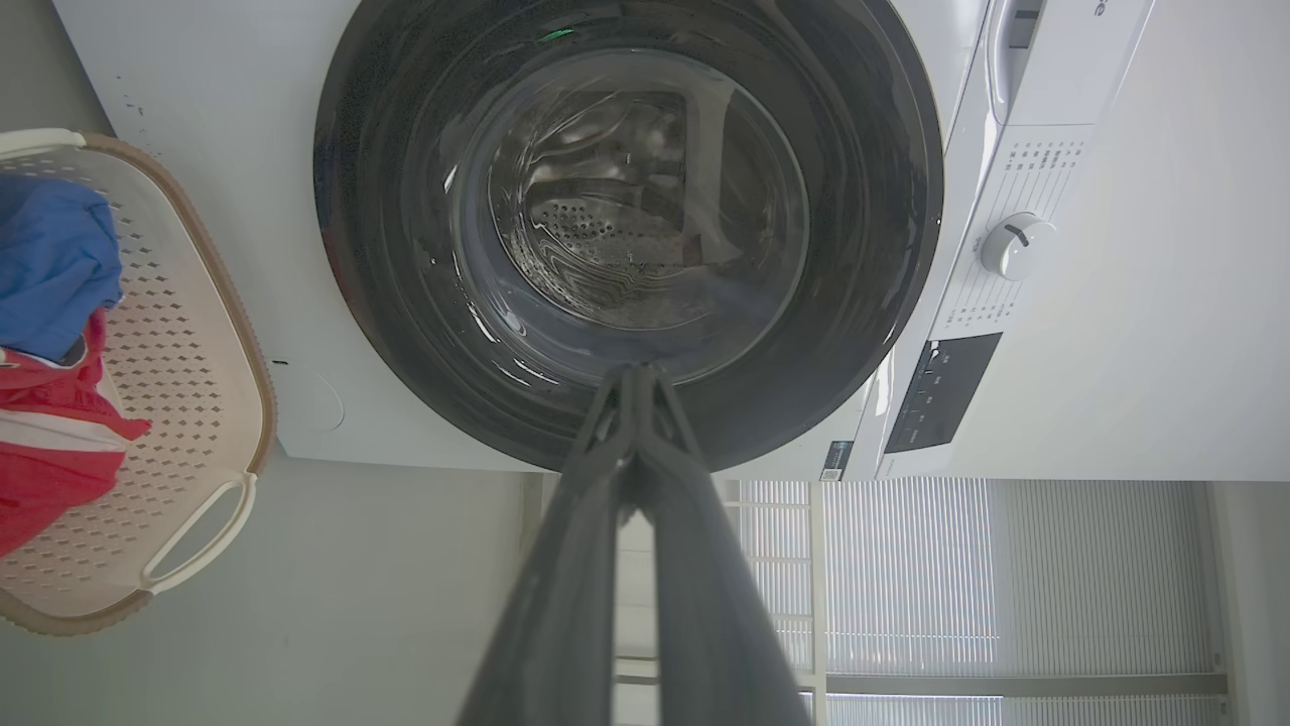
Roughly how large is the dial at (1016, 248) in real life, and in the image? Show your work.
Real span ~ 5.8 cm
Edge pixels: (1001, 275), (1035, 214)
Span in pixels = sqrt((1035 - 1001)**2 + (275 - 214)**2) = 70 px
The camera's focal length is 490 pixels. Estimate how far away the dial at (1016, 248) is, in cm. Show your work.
Distance = focal length * real span / span in pixels = 490 * 5.8 / 70 = 40.6 cm
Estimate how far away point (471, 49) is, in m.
0.344
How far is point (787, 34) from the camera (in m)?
0.330
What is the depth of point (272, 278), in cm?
48.4
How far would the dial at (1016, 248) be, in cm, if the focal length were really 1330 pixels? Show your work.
Distance = focal length * real span / span in pixels = 1330 * 5.8 / 70 = 110.2 cm
